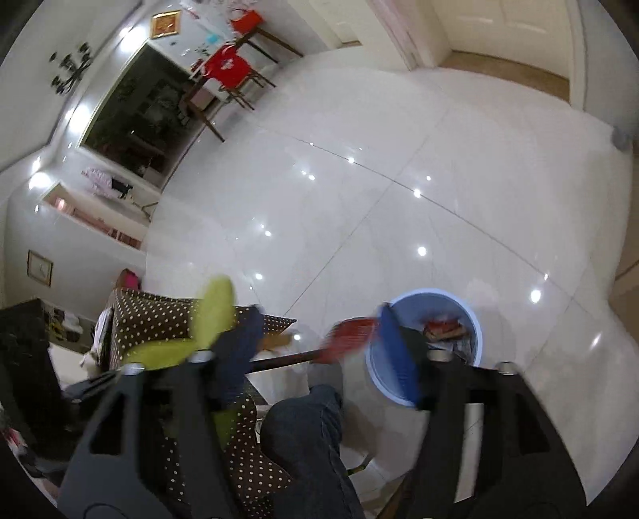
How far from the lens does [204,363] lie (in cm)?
7.1

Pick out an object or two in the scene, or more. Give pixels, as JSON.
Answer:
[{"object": "red snack wrapper", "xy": [348, 339]}]

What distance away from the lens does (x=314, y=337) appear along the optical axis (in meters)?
0.893

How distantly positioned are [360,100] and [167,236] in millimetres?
2468

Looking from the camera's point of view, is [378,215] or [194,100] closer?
[378,215]

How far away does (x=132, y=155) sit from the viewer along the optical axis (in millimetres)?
3807

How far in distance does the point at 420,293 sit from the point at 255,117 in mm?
2419

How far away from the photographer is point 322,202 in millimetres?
1141

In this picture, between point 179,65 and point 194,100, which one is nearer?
point 179,65

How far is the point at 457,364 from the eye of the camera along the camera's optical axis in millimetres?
70

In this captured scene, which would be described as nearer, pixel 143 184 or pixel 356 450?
pixel 356 450

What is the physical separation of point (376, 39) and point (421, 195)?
1039 mm

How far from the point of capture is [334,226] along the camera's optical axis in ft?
3.413

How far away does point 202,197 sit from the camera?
86.51 inches

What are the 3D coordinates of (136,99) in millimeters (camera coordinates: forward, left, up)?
(3213, 3644, 2942)

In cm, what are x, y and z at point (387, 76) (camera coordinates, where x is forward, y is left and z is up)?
(125.6, -43.1, 109.2)

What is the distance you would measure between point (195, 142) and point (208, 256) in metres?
3.095

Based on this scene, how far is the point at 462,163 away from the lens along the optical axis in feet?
2.574
